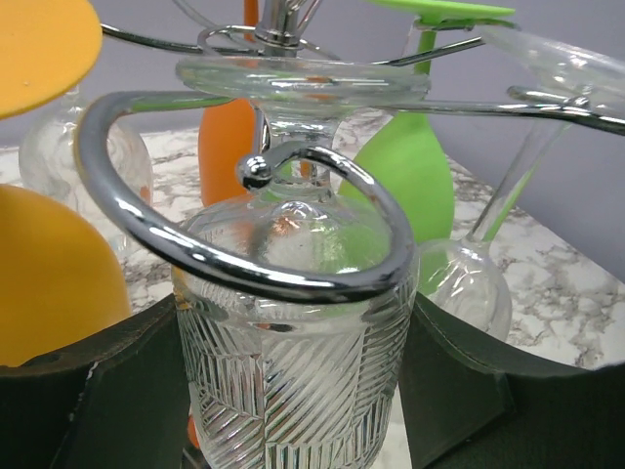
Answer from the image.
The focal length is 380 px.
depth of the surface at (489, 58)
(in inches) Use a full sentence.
The surface at (489, 58) appears at a camera distance of 30.0 inches.
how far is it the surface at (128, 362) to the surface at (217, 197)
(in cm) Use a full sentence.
The distance of the surface at (128, 362) from the surface at (217, 197) is about 21.3 centimeters.
